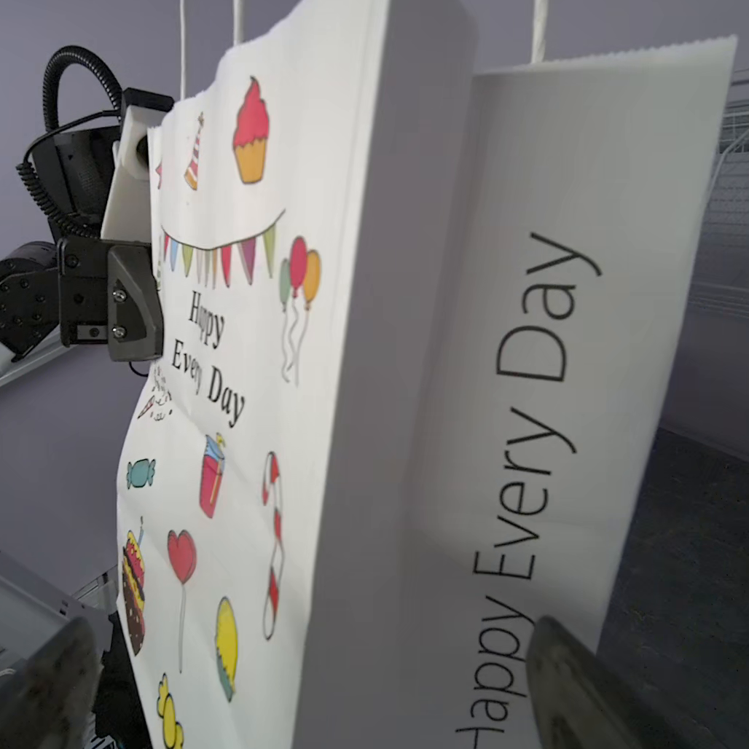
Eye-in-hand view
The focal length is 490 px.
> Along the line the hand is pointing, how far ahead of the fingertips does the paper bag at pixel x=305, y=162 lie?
46 mm
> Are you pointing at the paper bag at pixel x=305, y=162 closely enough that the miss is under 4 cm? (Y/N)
N
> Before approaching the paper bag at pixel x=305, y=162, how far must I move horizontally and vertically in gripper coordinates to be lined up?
left 1 mm, up 78 mm
